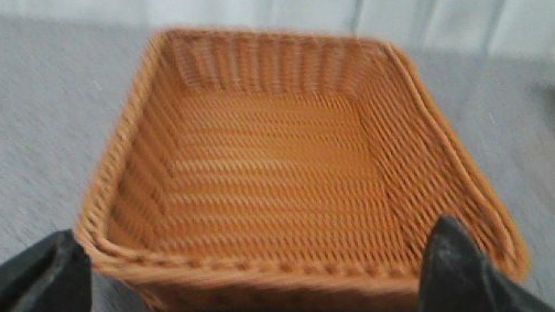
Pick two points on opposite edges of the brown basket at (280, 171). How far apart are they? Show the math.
Physical span: about 24.0 cm
Edge pixels: (97, 170), (477, 170)
Span in the image = 477 - 97 = 380 px
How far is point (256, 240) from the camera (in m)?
0.36
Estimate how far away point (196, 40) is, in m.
0.52
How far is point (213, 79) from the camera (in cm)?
53.7
